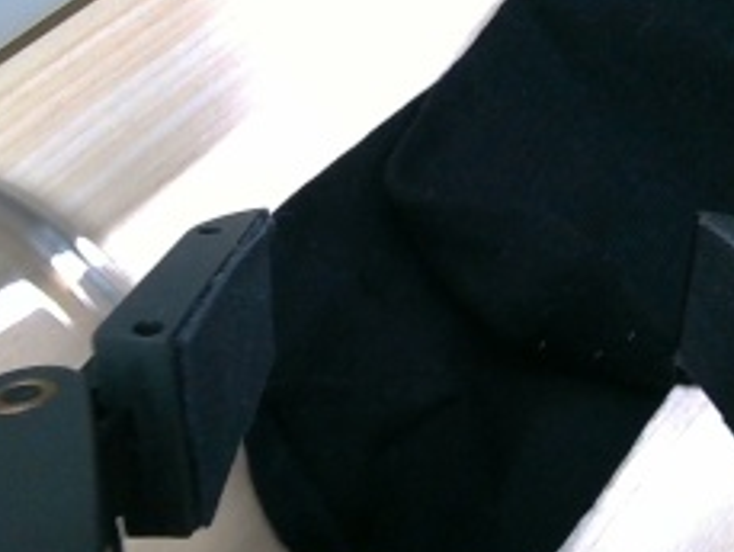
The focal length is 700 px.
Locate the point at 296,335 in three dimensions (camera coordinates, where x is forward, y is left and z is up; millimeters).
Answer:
(126, 12, -11)

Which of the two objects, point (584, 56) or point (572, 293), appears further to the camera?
point (584, 56)

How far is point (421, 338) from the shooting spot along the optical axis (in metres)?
0.128

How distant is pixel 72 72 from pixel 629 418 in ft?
0.446

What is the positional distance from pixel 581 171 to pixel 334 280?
0.055 m

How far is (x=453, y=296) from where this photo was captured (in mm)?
130

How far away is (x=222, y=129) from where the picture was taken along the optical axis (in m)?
0.150

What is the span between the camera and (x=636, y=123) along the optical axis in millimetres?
143

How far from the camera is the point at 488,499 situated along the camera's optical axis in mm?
129

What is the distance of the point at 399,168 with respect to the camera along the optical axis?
13.8cm

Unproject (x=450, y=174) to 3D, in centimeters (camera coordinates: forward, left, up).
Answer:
(13.8, -1.7, 2.0)

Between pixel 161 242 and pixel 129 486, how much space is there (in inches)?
3.07

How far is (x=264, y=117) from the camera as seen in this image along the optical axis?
152 mm

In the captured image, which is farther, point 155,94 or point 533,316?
point 155,94

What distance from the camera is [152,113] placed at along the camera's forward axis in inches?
5.92

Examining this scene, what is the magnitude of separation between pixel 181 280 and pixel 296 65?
0.088 m

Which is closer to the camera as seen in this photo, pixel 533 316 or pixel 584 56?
pixel 533 316

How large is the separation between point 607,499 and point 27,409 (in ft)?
0.350

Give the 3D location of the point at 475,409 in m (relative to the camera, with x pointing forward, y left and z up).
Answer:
(0.126, -0.020, -0.024)

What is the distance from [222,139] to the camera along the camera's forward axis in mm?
150

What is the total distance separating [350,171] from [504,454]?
0.065m
